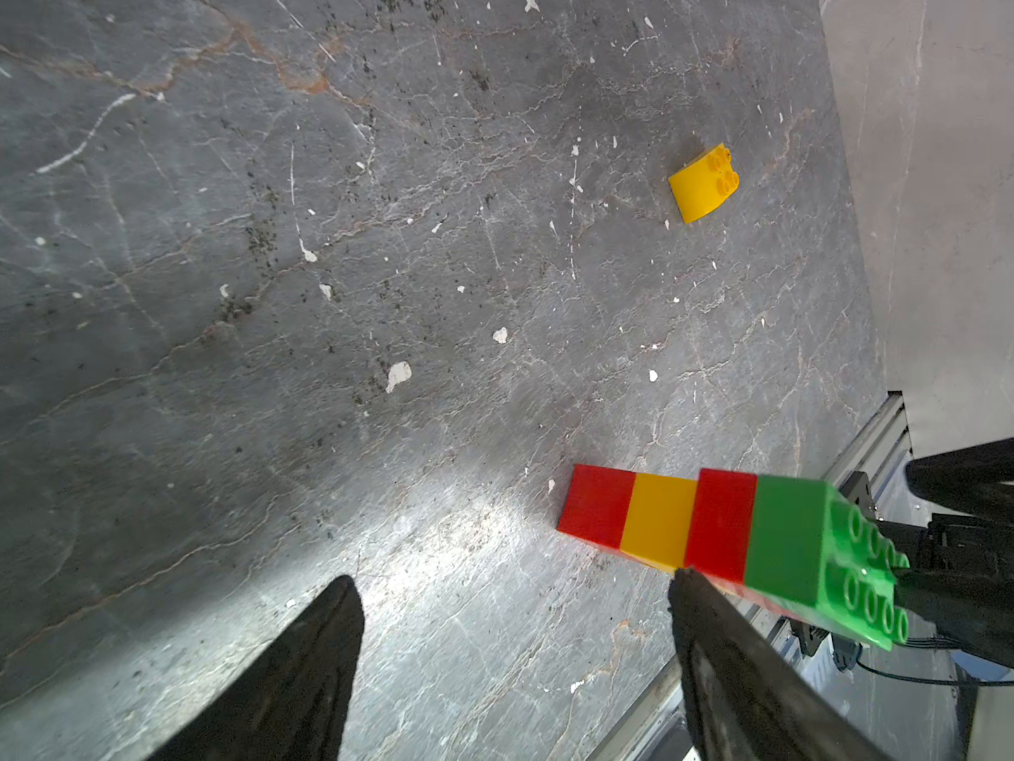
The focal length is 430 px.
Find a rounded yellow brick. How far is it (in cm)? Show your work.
Location: (701, 182)
Edges: (691, 163), (720, 205)
Size in the image = √((720 - 691)² + (205 - 163)²) = 51 px
True size ≈ 3.3 cm
Distance = focal length · true size / size in the image = 430 · 3.3 / 51 = 27.8 cm
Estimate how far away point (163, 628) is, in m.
0.118
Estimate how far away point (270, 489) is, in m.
0.136
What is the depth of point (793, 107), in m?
0.428
